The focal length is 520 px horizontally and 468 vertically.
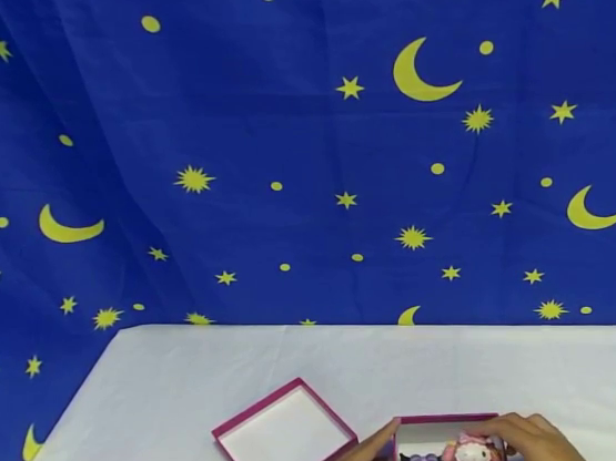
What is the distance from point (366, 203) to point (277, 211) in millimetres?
109

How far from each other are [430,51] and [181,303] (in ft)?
1.672

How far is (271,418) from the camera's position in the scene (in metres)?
0.638

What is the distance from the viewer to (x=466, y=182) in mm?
595

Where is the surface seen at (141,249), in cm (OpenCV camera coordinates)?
(-20.6, 2.7, 71.6)

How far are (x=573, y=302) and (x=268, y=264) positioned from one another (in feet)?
1.371

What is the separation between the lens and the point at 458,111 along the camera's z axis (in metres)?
0.539

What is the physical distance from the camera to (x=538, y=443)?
44.5 centimetres

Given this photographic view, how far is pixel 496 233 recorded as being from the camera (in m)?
0.632

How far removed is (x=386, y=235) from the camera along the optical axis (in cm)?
65.9

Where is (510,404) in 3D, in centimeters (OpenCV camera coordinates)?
(24.5, 23.7, 60.2)

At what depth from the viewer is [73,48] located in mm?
525

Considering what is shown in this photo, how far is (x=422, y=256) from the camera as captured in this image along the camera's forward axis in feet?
2.214

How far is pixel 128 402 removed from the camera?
0.713 metres

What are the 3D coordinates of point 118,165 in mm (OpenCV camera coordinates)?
(-199, -77, 613)

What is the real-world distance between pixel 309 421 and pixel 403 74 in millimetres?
446
